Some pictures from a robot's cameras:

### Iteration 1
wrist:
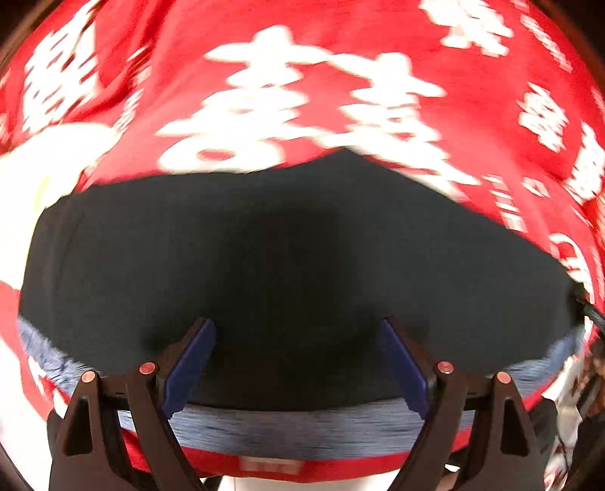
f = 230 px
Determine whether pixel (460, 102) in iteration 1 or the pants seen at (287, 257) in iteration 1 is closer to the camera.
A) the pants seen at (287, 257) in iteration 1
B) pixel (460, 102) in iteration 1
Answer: A

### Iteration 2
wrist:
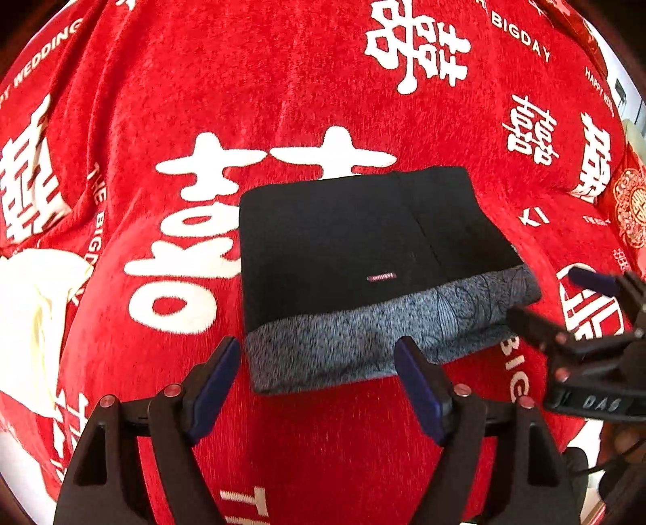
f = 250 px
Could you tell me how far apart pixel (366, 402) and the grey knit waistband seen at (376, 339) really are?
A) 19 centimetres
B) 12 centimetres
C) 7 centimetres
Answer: C
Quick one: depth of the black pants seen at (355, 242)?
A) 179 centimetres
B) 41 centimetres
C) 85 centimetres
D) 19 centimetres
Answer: D
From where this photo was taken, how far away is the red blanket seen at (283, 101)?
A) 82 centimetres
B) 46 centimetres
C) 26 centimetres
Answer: C
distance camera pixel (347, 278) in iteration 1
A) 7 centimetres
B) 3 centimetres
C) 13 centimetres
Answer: C
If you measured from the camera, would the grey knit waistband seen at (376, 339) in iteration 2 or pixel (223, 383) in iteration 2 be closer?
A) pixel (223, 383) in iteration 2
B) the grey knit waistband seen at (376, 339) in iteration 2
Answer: A
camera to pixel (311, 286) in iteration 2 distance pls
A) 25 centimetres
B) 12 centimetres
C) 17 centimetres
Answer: C
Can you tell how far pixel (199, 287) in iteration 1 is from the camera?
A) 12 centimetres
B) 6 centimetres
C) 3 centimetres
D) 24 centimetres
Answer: A
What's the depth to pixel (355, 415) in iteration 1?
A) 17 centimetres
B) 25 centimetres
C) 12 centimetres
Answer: C
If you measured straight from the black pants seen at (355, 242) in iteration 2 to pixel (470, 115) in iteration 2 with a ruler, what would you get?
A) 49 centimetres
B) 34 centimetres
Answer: B
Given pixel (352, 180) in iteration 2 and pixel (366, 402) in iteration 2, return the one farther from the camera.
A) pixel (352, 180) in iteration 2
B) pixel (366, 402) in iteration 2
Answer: A
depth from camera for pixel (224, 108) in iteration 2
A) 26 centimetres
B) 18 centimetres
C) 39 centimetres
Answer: A
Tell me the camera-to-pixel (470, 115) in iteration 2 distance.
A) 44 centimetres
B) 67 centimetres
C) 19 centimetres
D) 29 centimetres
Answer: D
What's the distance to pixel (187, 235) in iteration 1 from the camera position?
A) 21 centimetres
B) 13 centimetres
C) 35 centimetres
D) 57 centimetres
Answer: B
